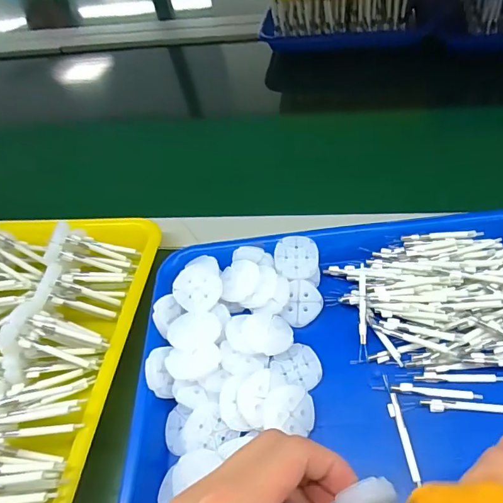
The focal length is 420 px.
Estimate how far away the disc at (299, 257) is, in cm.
33.9
